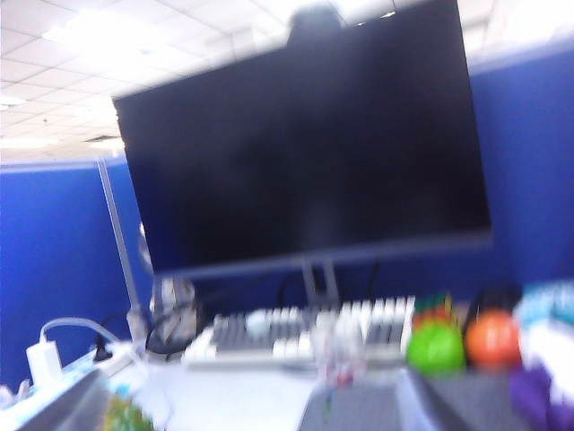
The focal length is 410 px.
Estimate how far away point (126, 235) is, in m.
1.074
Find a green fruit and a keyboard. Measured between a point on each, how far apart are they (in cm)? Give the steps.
Green fruit: pixel (435, 350), depth ≈ 56.5 cm
Keyboard: pixel (224, 345), depth ≈ 79.8 cm
Gap in the image plane ≈ 33.6 cm
Depth gap = 79.8 - 56.5 = 23.3 cm
Distance = √(gap in the image plane² + depth gap²) = √(33.6² + 23.3²) = 40.9 cm
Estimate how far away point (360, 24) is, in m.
0.612
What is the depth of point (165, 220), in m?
0.803
